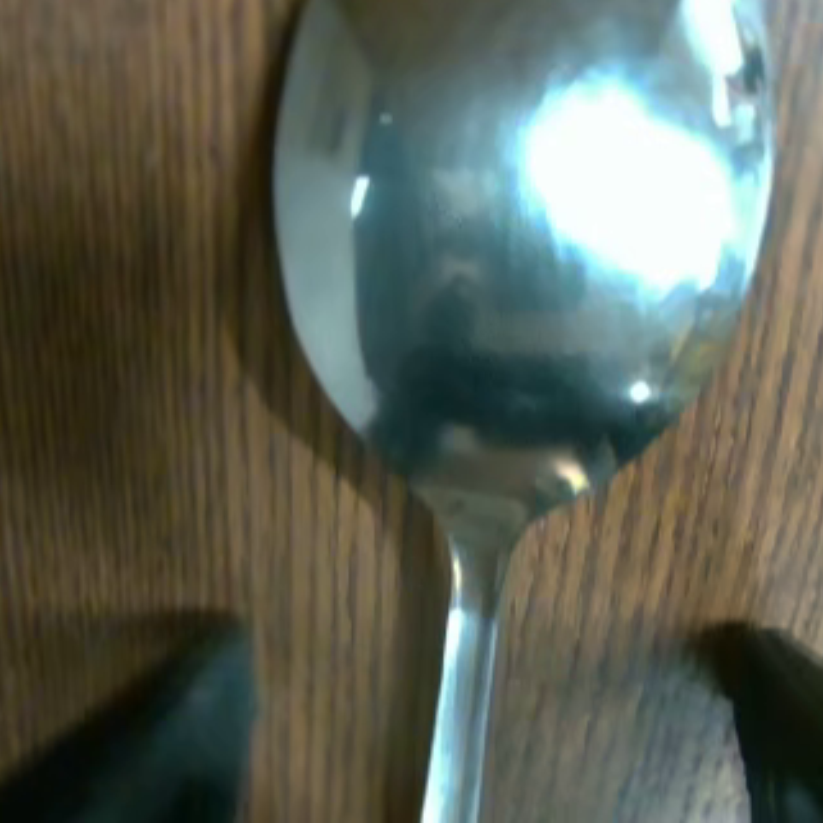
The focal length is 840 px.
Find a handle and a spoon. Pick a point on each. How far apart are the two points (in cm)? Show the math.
Handle: at (480, 552), depth ≈ 8.9 cm
Spoon: at (526, 147), depth ≈ 7.4 cm
Offset across the image ≈ 4.0 cm
Depth offset = 8.9 − 7.4 = 1.5 cm
Distance = √(offset across the image² + depth offset²) = √(4.0² + 1.5²) = 4.3 cm
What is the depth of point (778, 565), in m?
0.093
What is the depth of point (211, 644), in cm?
8.4
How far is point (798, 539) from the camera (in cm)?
9.2
